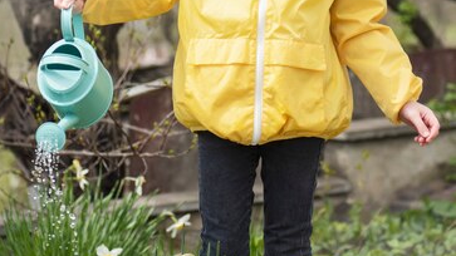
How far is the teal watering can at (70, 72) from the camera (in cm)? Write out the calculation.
Edges: (63, 9), (62, 150)
Real size ≈ 30.6 cm
Size in pixels = √((63 - 62)² + (150 - 9)²) = 141 px
Focal length ≈ 1000 px
Distance from the camera = focal length × real size / size in pixels = 1000 × 30.6 / 141 = 217.0 cm
